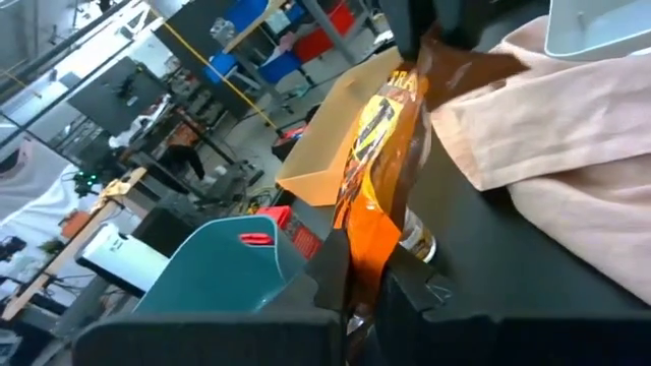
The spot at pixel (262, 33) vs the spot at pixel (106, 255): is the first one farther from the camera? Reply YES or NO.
YES
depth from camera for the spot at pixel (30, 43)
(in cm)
417cm
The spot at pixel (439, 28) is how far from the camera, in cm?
8cm
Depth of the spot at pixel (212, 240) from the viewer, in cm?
35cm
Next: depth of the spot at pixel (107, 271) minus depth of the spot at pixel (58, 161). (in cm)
-240cm
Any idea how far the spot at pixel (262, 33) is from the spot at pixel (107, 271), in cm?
336cm
